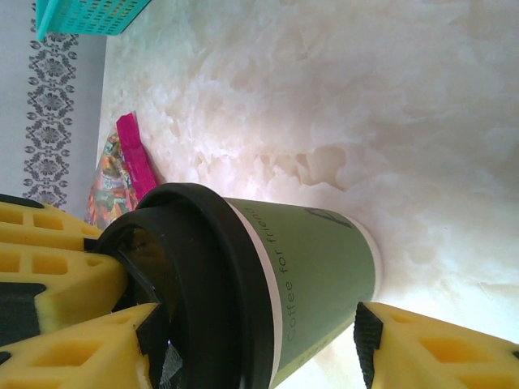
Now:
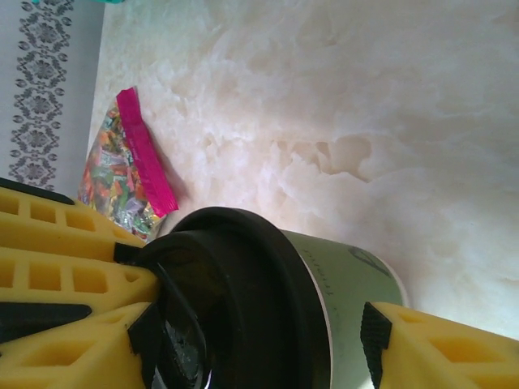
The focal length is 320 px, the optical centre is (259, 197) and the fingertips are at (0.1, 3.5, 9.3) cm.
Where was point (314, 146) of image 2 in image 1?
[293, 158]
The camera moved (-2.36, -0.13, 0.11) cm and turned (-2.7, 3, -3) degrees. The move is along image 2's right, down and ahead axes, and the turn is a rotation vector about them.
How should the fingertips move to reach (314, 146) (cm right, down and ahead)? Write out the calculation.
Match in image 1: (293, 158)
Lens distortion: small
Corrected for the turn = (293, 158) rotated by (2.7, -3, 3) degrees = (279, 144)
Disparity in x = 279 - 314 = -35 px
Pixels from centre = 279 - 259 = 20 px
Depth = (focal length * move right - pixels from centre * move ahead) / disparity = (320 * (-2.36) - 20 * 0.11) / (-35) = (-755.2 - 2.2) / (-35) = -757.4 / (-35) = 21.6 cm
Right of the camera = (x - centre x) * depth / focal length = (314 - 259) * 21.6 / 320 = 3.7 cm
Down from the camera = (y - centre y) * depth / focal length = (146 - 197) * 21.6 / 320 = -3.4 cm
From the fingertips = (right, down, depth) - fingertips = (3.7, -3.4, 21.6) - (0.1, 3.5, 9.3) = (3.6, -6.9, 12.3) cm
Between the fingers? no
